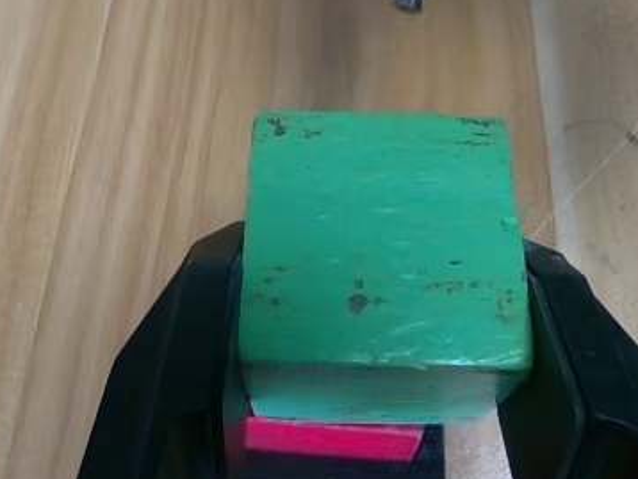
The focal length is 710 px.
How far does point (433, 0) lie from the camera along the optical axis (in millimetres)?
236

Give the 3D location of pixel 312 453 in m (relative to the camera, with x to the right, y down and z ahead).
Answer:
(-0.002, 0.053, 0.175)

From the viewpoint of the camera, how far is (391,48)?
229mm

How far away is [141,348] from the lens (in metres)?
0.091

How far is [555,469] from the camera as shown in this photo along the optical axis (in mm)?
86

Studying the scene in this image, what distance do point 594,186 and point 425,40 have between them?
0.072 meters

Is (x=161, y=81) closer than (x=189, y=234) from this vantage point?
No

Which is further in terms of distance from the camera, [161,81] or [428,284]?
[161,81]

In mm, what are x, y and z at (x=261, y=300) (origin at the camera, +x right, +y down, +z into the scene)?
(-8, 9, 102)

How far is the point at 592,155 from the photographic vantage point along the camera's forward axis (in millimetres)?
207

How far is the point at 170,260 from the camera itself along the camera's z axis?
7.95 inches

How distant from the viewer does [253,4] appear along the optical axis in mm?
240

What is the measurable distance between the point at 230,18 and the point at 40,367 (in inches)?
5.05

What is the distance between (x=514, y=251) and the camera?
0.343ft

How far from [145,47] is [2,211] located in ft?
0.233

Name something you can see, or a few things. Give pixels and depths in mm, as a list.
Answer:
- green block [384,259]: 104 mm

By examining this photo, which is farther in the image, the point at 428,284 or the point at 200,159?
the point at 200,159

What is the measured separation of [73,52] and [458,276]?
0.596 feet
